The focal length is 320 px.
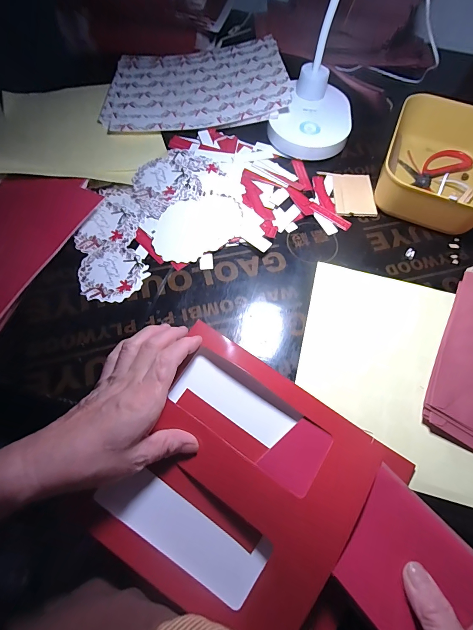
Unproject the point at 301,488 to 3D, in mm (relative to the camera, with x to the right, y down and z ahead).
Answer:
(53, 141, 260)

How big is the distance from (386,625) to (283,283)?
294 mm

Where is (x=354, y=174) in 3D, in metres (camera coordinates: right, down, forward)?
(0.165, -0.196, 0.444)

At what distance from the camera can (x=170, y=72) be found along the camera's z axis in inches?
20.79

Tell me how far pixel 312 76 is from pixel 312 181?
0.547ft

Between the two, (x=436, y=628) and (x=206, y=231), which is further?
(x=206, y=231)

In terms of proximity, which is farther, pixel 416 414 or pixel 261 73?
pixel 261 73

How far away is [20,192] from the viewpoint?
37.3cm

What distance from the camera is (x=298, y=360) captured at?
0.33 metres

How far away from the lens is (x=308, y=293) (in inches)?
14.08

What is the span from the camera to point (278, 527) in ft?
0.83

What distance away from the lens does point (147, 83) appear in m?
0.52

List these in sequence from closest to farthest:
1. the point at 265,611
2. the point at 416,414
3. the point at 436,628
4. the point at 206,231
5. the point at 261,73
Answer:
the point at 436,628 → the point at 265,611 → the point at 416,414 → the point at 206,231 → the point at 261,73

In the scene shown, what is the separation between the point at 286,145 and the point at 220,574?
50.3 centimetres

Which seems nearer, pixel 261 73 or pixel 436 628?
pixel 436 628

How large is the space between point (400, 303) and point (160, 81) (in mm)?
503

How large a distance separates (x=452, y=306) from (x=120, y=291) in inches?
14.56

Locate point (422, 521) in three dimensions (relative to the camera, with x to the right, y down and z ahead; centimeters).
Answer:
(14.7, 16.3, 25.1)

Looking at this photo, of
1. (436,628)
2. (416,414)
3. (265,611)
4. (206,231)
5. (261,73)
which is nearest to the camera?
(436,628)

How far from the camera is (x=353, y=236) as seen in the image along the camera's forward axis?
398 mm

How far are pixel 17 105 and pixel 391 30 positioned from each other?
0.61 m

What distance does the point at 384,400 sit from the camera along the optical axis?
31.3cm

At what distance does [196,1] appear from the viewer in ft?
1.70
